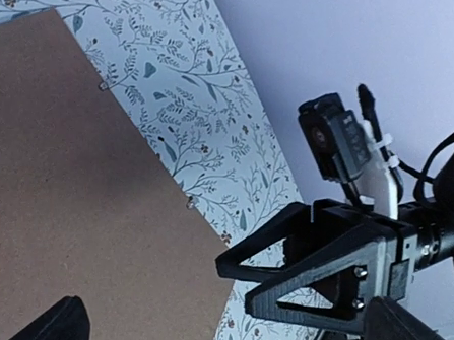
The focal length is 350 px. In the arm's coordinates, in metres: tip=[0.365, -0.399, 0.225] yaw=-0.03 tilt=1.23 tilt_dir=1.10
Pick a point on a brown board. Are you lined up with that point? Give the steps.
Brown board: pixel (40, 200)
Going straight down, the gripper lands at: (15, 312)
Offset right in the picture ≈ 0.006 m
Offset up in the picture ≈ 0.098 m
Picture right, in the arm's axes = (cos(yaw), sin(yaw)) = (cos(-0.03), sin(-0.03)) = (1.000, -0.030)
Picture up, in the arm's axes = (-sin(yaw), cos(yaw)) = (0.030, 1.000)
Move = offset right × picture right + offset up × picture up = 0.006 × (1.000, -0.030) + 0.098 × (0.030, 1.000) = (0.009, 0.098) m
Target = tip + move = (0.365, -0.399) + (0.009, 0.098) = (0.374, -0.301) m
Distance to move = √(0.009² + 0.098²) = 0.098 m
Lined up (within 0.02 m)? 0.098 ≥ 0.02, so no
